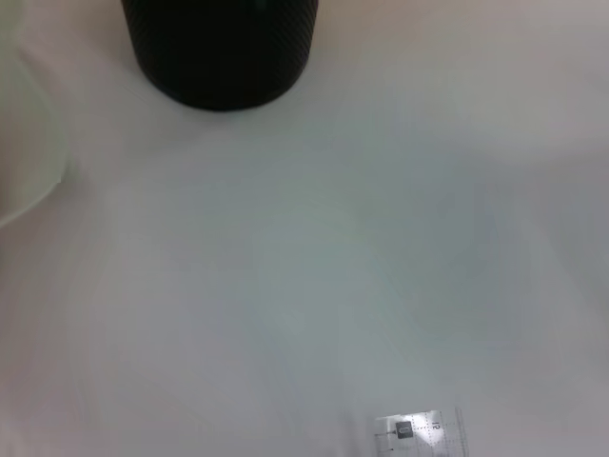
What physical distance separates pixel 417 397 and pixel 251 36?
0.147 m

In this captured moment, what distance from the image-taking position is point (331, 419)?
20.9cm

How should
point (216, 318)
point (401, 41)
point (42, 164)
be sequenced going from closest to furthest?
point (42, 164)
point (216, 318)
point (401, 41)

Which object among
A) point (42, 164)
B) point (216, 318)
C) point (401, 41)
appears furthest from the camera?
point (401, 41)

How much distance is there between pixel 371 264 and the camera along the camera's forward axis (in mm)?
232

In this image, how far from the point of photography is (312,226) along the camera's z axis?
9.27 inches

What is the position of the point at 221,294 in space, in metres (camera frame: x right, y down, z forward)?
(-0.029, 0.024, 0.221)

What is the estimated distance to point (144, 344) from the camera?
0.696 feet

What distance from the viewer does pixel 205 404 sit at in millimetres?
206

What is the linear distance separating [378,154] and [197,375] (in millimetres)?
118

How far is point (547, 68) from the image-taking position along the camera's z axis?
27.7cm

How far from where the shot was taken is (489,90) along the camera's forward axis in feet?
0.881

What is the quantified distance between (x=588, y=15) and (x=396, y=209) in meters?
0.151

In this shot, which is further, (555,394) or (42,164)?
(555,394)

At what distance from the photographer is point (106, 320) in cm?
21.4

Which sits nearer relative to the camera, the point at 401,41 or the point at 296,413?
the point at 296,413

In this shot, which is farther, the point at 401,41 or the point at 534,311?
the point at 401,41

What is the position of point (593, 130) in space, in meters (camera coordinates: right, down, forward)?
(0.134, -0.046, 0.266)

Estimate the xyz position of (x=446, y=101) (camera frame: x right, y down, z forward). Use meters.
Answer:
(0.067, -0.059, 0.264)

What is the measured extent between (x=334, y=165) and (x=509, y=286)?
87 mm

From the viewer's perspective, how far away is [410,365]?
219mm

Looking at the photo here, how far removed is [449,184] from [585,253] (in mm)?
62

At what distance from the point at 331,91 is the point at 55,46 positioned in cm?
12.2
